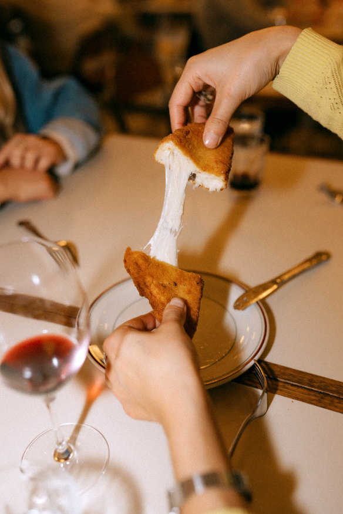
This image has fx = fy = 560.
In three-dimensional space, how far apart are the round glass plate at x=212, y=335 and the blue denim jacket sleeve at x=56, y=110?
Roughly 70.4 cm.

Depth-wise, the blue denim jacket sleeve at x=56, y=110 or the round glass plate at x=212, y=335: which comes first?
The round glass plate.

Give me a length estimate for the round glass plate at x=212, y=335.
Roughly 20.3 cm.

